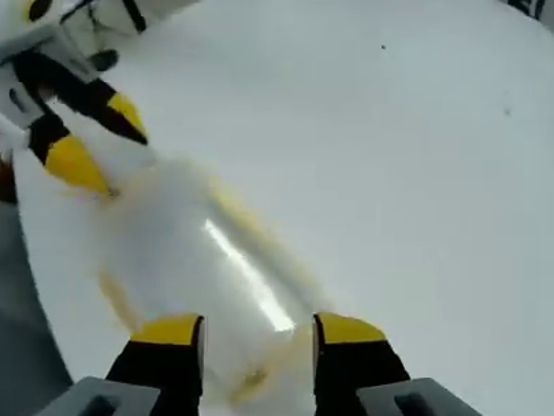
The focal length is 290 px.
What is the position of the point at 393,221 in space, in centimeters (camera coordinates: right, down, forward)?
(10.8, 1.4, 25.6)

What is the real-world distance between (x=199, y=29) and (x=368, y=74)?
14.16 inches

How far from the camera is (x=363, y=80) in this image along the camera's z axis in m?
0.350

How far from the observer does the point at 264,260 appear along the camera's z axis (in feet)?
0.833

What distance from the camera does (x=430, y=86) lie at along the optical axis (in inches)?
13.12

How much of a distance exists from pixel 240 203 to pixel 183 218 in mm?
60

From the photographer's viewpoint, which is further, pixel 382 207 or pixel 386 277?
pixel 382 207

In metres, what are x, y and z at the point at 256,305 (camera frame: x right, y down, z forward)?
(-0.016, 0.083, 0.236)

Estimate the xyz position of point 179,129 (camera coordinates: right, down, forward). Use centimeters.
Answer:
(-12.4, -9.9, 34.6)

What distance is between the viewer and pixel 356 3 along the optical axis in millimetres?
476

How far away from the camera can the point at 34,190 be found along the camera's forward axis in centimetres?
33.4

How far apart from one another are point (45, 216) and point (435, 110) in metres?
0.538

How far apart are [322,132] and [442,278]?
7.89 inches

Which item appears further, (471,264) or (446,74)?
(446,74)

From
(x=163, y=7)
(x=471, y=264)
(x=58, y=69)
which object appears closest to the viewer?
(x=58, y=69)

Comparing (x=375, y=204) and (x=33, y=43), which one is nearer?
(x=33, y=43)

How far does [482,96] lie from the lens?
1.037 feet

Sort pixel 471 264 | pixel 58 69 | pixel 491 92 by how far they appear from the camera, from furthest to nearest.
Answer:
1. pixel 491 92
2. pixel 471 264
3. pixel 58 69

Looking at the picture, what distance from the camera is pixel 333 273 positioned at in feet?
0.792

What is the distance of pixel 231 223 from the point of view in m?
0.275

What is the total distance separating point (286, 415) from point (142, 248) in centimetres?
20.8

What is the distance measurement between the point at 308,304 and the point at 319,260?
40 millimetres

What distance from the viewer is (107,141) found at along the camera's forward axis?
0.357 metres
